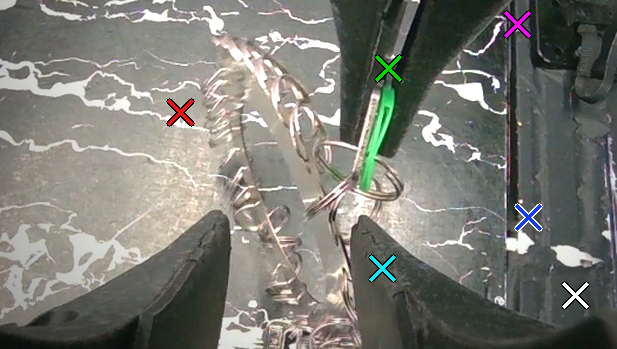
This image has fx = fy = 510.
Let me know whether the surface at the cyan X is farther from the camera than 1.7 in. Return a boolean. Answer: true
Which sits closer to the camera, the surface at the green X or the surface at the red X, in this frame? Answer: the surface at the green X
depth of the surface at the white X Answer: 12.2 in
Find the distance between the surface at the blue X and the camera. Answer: 12.6 in
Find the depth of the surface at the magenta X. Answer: 14.3 in
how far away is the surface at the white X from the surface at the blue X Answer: 2.1 in
